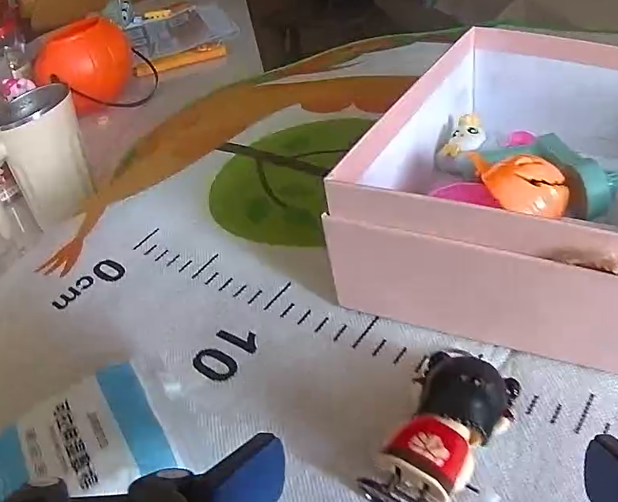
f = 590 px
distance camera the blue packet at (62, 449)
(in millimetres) 178 millimetres
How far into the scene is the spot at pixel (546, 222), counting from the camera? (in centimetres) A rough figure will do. 19 centimetres
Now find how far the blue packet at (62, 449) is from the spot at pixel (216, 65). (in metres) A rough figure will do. 0.79 metres
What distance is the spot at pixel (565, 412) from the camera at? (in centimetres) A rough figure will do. 20 centimetres
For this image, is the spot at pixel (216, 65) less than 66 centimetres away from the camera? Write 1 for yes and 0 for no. 0
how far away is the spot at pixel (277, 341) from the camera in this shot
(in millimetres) 260 millimetres
